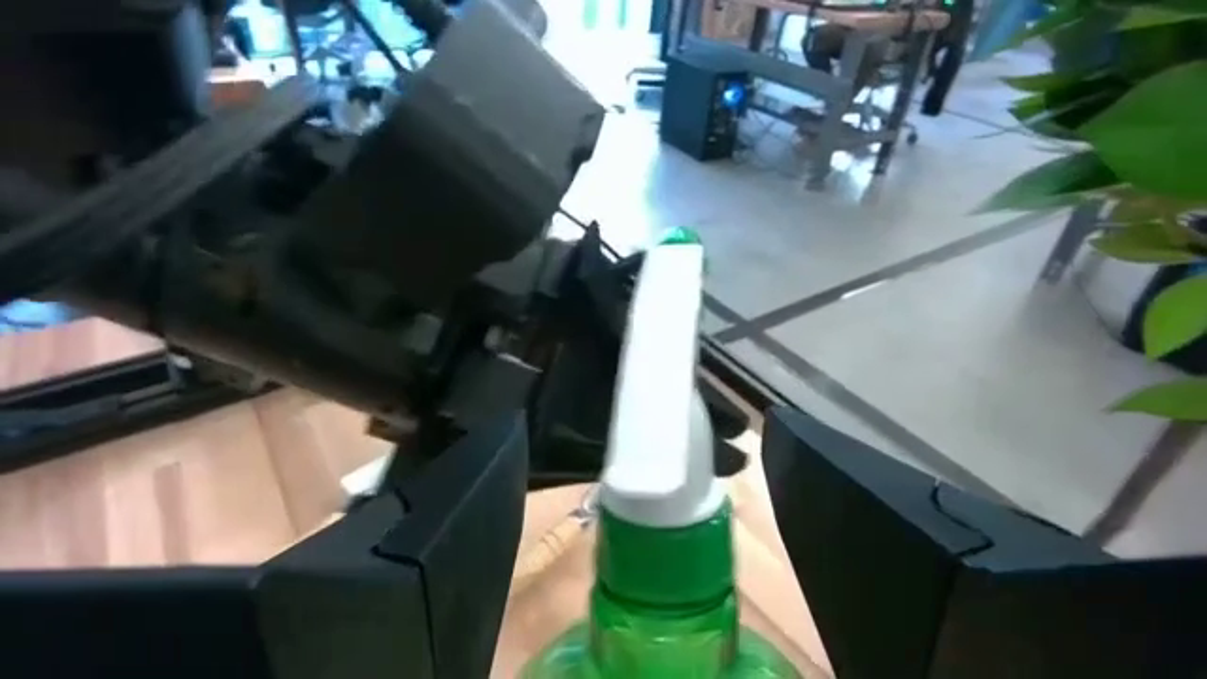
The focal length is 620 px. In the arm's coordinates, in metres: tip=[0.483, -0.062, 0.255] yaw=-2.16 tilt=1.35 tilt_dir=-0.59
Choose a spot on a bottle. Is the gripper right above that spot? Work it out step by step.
Bottle: pixel (661, 630)
Where the gripper would land: (659, 438)
Gap right in the image ~ 0.001 m
Gap up in the image ~ -0.015 m
Image right, in the arm's axes = (cos(yaw), sin(yaw)) = (cos(-2.16), sin(-2.16)) = (-0.556, -0.831)
Image up, in the arm's axes = (-sin(yaw), cos(yaw)) = (0.831, -0.556)
Move = gap right * image right + gap up * image up = 0.001 * (-0.556, -0.831) + (-0.015) * (0.831, -0.556) = (-0.013, 0.008) m
Goal = tip + move = (0.483, -0.062) + (-0.013, 0.008) = (0.470, -0.054) m
Length of the move = sqrt((-0.013)**2 + 0.008**2) = 0.015 m
Lined up (within 0.02 m)? 0.015 < 0.02, so yes
